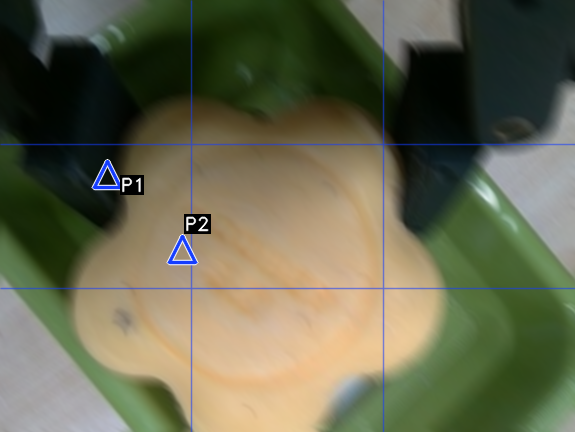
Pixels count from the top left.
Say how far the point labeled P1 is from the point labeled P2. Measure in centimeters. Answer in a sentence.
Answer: In the real scene, the point labeled P1 and the point labeled P2 are separated by 2.5 cm, point to point.
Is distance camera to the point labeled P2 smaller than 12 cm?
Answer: Yes
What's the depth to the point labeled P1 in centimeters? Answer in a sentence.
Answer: The depth at the point labeled P1 is 7.7 cm.
